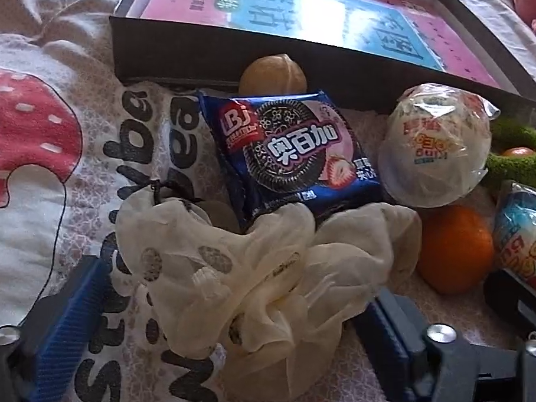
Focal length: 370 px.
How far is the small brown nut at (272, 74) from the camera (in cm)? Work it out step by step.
Physical size: about 2.9 cm
Opposite edges: (241, 77), (303, 73)
Size in the image = sqrt((303 - 241)^2 + (77 - 73)^2) = 62 px
Depth = focal length * physical size / size in the image = 370 * 2.9 / 62 = 17.3 cm
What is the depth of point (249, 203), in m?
0.123
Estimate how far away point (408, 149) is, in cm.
13.4
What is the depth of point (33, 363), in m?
0.062
